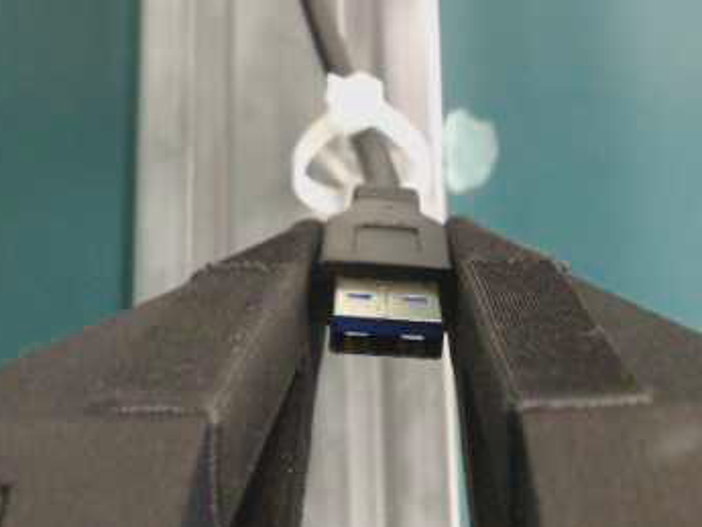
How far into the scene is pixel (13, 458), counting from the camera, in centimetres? Close to 8.0 centimetres.
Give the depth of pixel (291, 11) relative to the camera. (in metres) The camera is 0.265 metres from pixel (291, 11).
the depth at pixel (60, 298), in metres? Looks like 0.276 metres.
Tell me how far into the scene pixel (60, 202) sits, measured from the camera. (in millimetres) Roughly 281 millimetres from the viewpoint.
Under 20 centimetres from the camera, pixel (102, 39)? nope
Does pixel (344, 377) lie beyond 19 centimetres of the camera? yep
